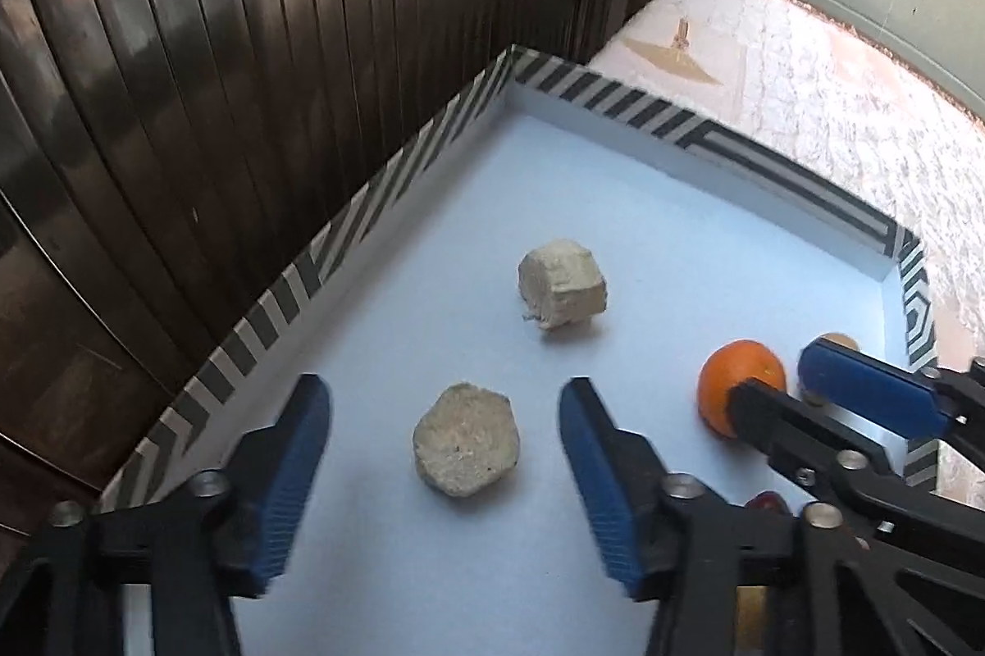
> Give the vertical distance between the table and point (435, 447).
0.7 inches
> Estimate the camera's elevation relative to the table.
5.9 inches
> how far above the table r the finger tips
1.0 inches
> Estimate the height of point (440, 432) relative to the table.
0.7 inches
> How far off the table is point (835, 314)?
0.0 inches
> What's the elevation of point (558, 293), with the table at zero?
0.9 inches
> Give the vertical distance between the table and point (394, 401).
0.0 inches
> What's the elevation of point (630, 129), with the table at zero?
0.6 inches
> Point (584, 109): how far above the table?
0.7 inches
